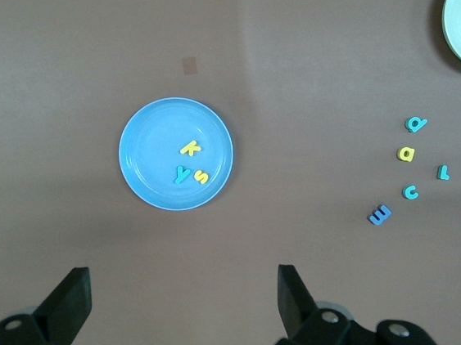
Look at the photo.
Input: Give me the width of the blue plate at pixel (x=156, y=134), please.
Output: 198 mm
